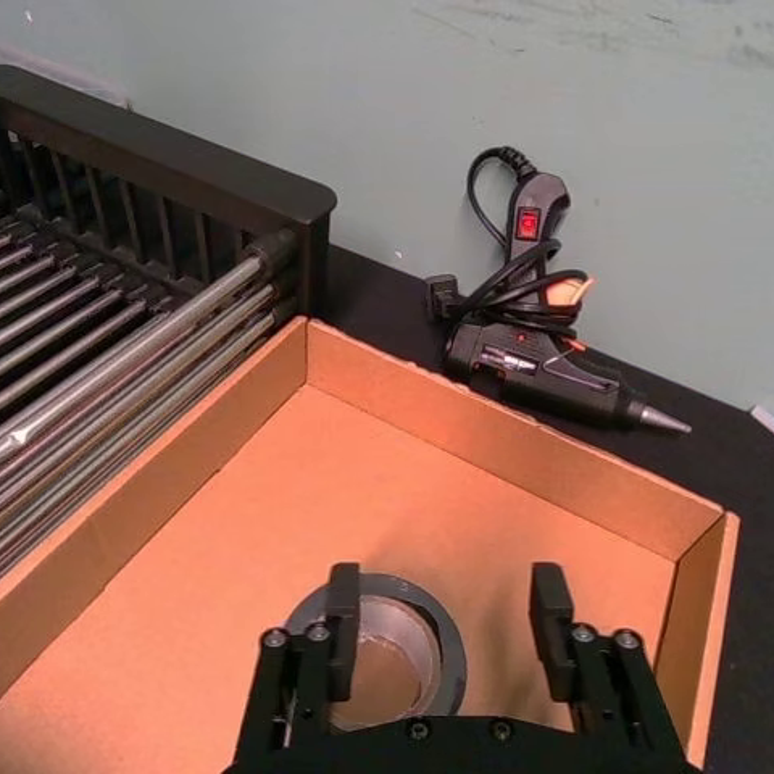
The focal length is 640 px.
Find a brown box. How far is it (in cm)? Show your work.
Pixel: (107, 657)
Edges: (41, 546), (734, 546)
Size in pixels = 734 - 41 = 693 px
Real size ≈ 23.4 cm
Depth = focal length * real size / size in pixels = 640 * 23.4 / 693 = 21.6 cm
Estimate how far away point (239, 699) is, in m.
0.208
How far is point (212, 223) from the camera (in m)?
0.296
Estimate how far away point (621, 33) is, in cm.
26.2
